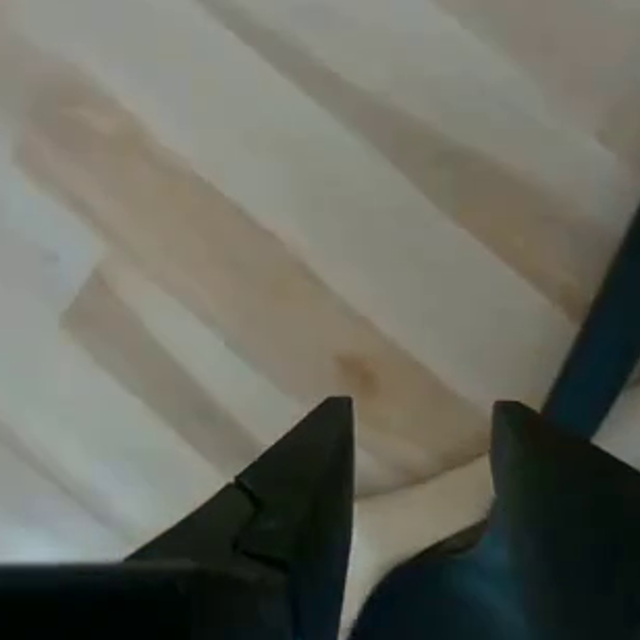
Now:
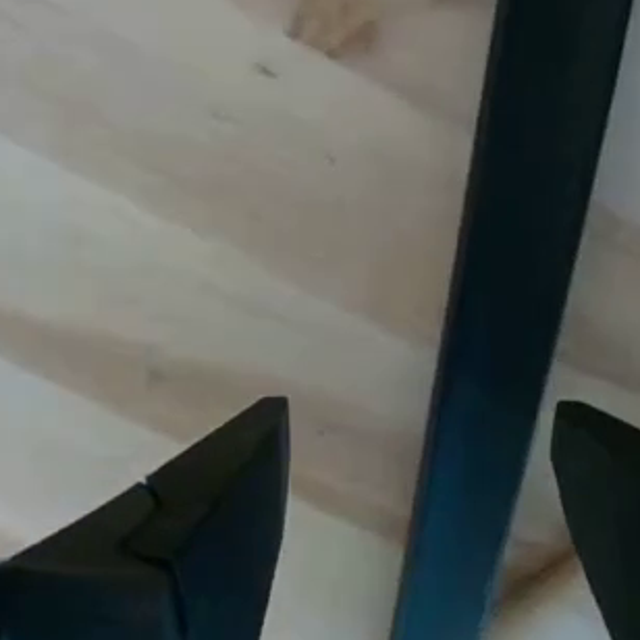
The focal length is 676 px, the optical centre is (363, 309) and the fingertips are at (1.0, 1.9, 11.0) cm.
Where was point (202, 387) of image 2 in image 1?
[472, 170]
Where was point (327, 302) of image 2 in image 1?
[571, 123]
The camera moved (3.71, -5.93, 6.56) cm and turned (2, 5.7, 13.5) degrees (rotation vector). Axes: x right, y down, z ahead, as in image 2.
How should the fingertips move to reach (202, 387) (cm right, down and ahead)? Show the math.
Match in image 1: (472, 170)
Lens distortion: small
Corrected for the turn = (472, 170) rotated by (-2, -5.7, -13.5) degrees = (372, 182)
Disparity in y = 182 − 387 = -205 px
Pixels from centre = 182 − 309 = -127 px
Depth = (focal length × move down − pixels from centre × move ahead) ÷ disparity = (676 × (-5.93) − (-127) × 6.56) ÷ (-205) = (-4008.68 − (-833.12)) ÷ (-205) = -3175.56 ÷ (-205) = 15.5 cm
Right of the camera = (x − centre x) × depth ÷ focal length = (202 − 363) × 15.5 ÷ 676 = -3.7 cm
Down from the camera = (y − centre y) × depth ÷ focal length = (387 − 309) × 15.5 ÷ 676 = 1.8 cm
From the fingertips = (right, down, depth) − fingertips = (-3.7, 1.8, 15.5) − (1.0, 1.9, 11.0) = (-4.7, -0.1, 4.5) cm
Between the fingers? no
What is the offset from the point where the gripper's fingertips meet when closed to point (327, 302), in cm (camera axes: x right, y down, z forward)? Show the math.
Match in image 1: (571, 123)
Lens distortion: small
Corrected for the turn = (571, 123) rotated by (-2, -5.7, -13.5) degrees = (454, 118)
Disparity in y = 118 − 302 = -184 px
Pixels from centre = 118 − 309 = -191 px
Depth = (focal length × move down − pixels from centre × move ahead) ÷ disparity = (676 × (-5.93) − (-191) × 6.56) ÷ (-184) = (-4008.68 − (-1252.96)) ÷ (-184) = -2755.72 ÷ (-184) = 15.0 cm
Right of the camera = (x − centre x) × depth ÷ focal length = (327 − 363) × 15.0 ÷ 676 = -0.8 cm
Down from the camera = (y − centre y) × depth ÷ focal length = (302 − 309) × 15.0 ÷ 676 = -0.2 cm
From the fingertips = (right, down, depth) − fingertips = (-0.8, -0.2, 15.0) − (1.0, 1.9, 11.0) = (-1.8, -2.1, 4.0) cm
Between the fingers? no
